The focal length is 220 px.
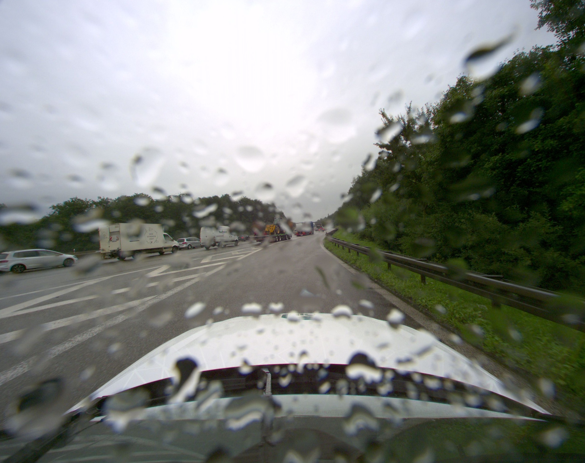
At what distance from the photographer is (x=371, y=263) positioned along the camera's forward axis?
837 centimetres

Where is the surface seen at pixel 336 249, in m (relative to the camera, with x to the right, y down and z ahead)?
(2.80, 1.31, 15.49)

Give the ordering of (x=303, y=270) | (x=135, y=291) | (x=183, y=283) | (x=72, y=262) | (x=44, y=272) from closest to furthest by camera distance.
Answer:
(x=135, y=291) → (x=183, y=283) → (x=303, y=270) → (x=44, y=272) → (x=72, y=262)

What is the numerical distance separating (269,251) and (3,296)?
12168mm

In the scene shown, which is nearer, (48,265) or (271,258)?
(271,258)

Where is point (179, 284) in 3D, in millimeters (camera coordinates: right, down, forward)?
(-3540, 1603, 6605)

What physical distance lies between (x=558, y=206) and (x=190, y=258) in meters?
17.1

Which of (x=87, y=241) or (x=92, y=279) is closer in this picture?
(x=92, y=279)

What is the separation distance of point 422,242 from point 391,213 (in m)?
3.28

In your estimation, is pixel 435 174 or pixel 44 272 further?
pixel 44 272

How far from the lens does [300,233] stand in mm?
51920

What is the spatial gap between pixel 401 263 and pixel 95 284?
383 inches

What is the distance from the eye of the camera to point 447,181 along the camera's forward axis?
11.3m

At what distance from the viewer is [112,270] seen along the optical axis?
11116 millimetres

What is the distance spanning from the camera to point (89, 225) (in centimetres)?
7125

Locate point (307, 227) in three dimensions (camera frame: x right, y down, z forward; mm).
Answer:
(2630, -712, 52321)

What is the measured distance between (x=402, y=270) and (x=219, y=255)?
1194cm

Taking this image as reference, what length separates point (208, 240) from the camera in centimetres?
2446

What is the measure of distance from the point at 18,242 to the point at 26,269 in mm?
85806

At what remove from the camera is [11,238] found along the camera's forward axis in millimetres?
67522

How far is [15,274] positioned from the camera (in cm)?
1488

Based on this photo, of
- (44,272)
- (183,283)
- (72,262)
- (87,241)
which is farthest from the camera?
(87,241)

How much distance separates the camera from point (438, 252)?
38.2 feet
